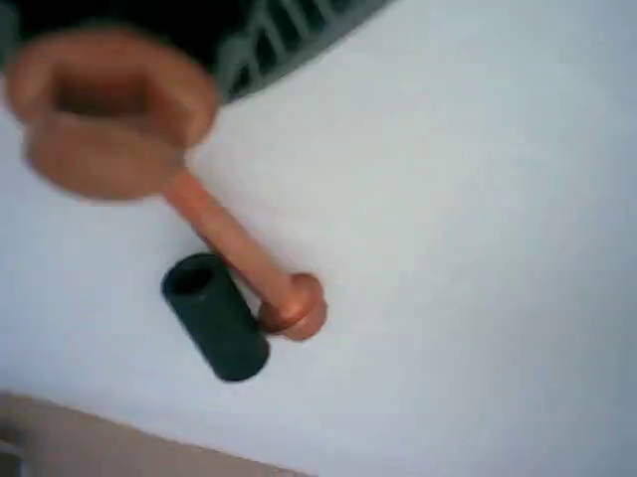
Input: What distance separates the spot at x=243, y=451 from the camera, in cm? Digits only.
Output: 20.5
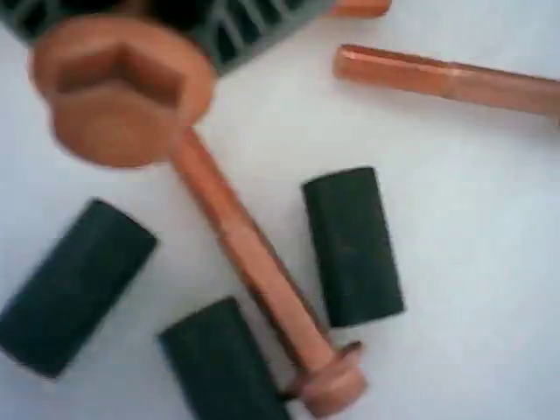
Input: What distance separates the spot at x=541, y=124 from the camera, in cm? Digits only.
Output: 20.6
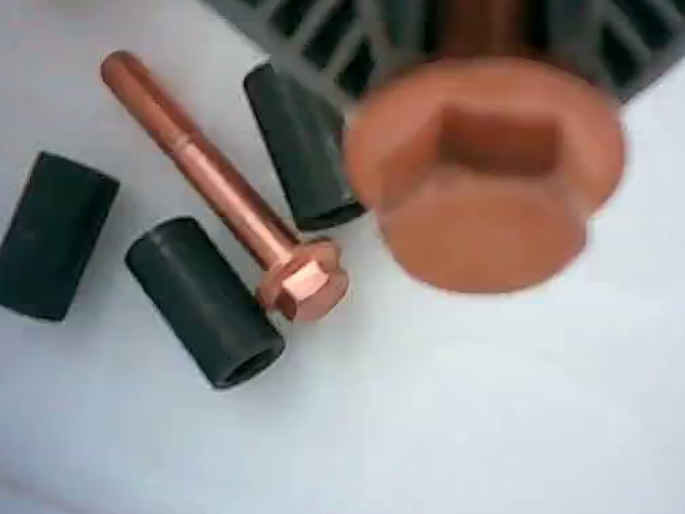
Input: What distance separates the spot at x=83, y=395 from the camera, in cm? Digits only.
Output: 25.6
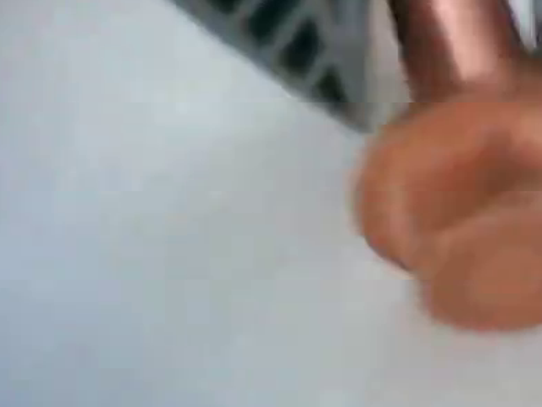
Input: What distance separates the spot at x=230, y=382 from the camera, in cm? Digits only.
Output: 14.5
